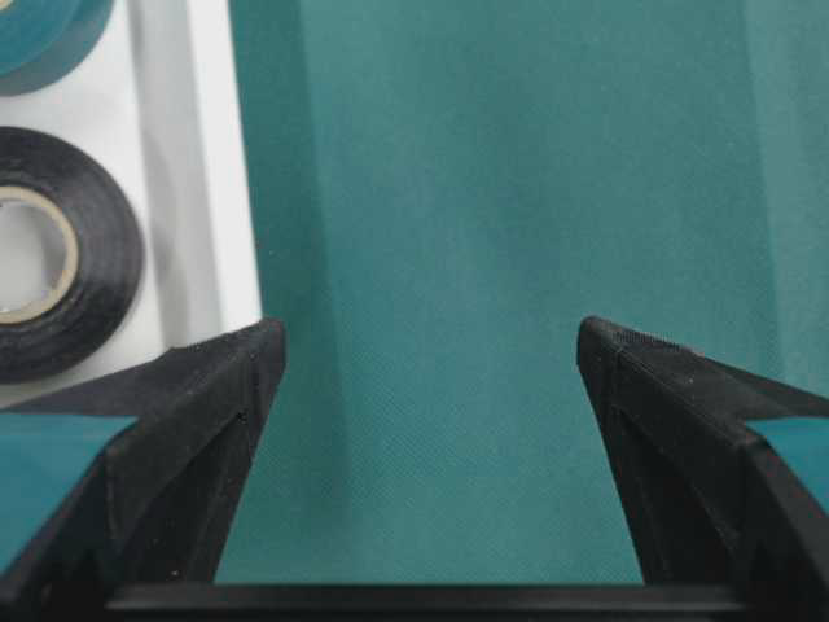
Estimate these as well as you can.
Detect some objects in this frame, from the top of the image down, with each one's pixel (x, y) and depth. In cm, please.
- white tray: [154, 103]; 25.1 cm
- black tape roll: [106, 276]; 22.9 cm

